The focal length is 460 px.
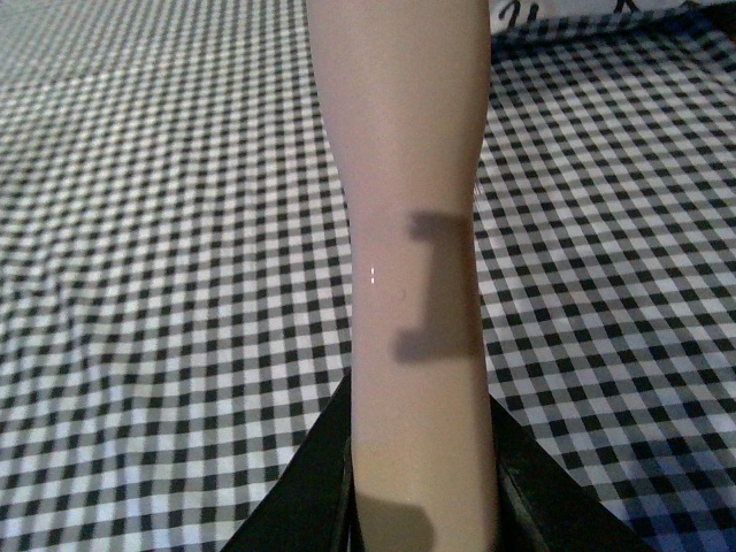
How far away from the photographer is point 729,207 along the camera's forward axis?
0.37 metres

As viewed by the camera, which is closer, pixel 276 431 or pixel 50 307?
pixel 276 431

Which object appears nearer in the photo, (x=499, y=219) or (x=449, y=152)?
(x=449, y=152)

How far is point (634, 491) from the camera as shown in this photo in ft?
0.88

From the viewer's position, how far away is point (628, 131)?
0.44m

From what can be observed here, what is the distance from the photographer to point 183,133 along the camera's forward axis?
1.743ft

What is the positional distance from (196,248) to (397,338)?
1.273 feet

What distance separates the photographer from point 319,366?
0.34 m

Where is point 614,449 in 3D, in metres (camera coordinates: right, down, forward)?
(0.154, 0.105, 0.284)

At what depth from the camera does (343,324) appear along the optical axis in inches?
14.14

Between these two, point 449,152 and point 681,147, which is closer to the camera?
point 449,152

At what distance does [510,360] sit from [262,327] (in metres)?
0.19

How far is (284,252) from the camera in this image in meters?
0.41

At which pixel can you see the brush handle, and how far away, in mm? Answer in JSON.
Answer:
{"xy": [418, 276], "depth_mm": 78}

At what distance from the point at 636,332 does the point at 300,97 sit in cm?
43.3

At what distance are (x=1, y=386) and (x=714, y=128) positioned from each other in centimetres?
66.4

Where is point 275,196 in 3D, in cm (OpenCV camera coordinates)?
(-9.2, -8.4, 45.2)

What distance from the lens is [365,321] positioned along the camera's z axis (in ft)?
0.26
